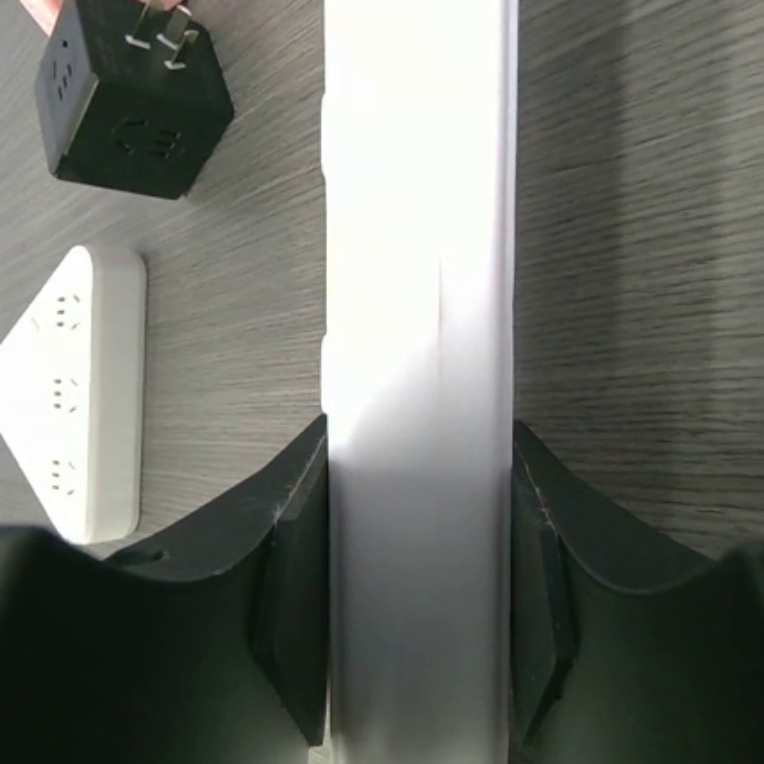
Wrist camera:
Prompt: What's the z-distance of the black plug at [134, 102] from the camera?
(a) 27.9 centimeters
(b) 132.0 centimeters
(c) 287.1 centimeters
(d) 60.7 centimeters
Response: a

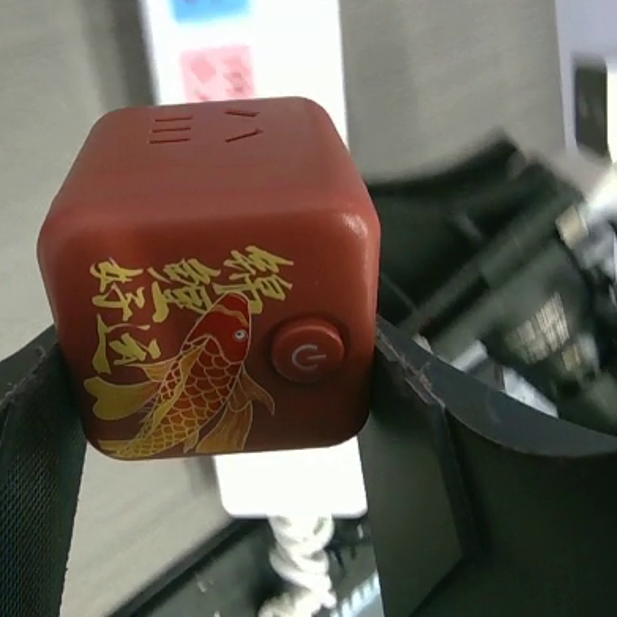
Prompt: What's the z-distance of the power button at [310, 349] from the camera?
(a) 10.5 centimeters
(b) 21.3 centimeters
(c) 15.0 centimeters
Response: a

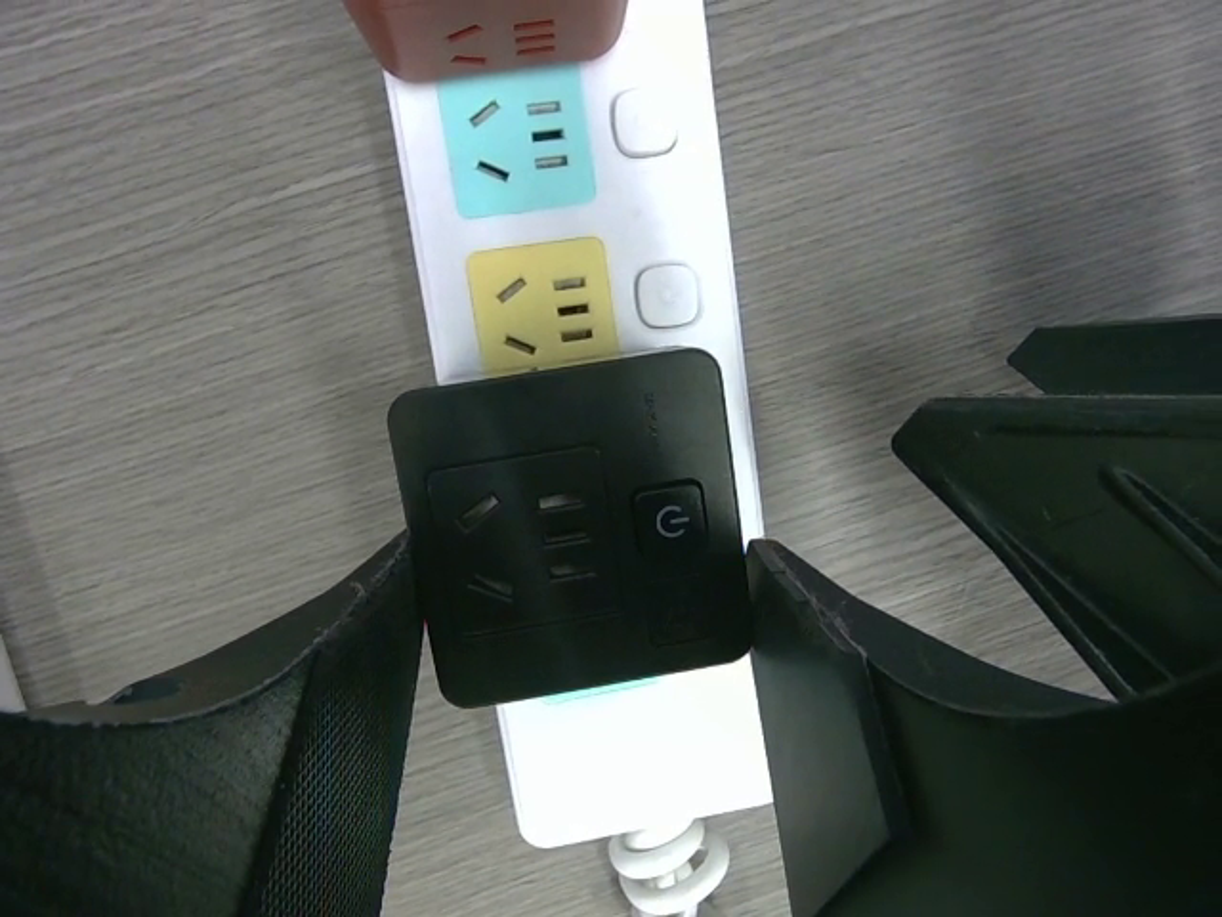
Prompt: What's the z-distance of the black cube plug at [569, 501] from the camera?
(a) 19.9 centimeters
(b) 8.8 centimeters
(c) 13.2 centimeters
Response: c

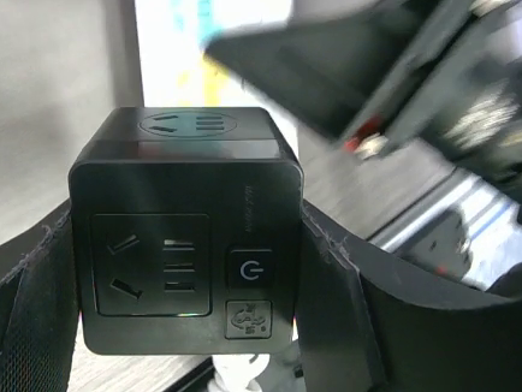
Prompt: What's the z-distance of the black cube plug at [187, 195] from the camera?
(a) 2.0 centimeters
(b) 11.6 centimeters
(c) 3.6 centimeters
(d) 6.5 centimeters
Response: b

